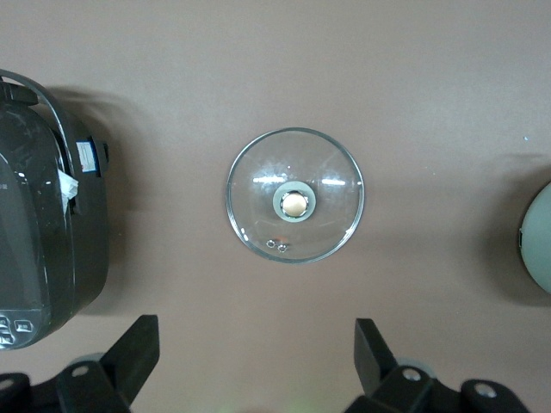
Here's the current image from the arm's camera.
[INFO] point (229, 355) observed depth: 64.5 cm
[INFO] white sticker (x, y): (86, 157)
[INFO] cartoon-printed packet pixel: not found
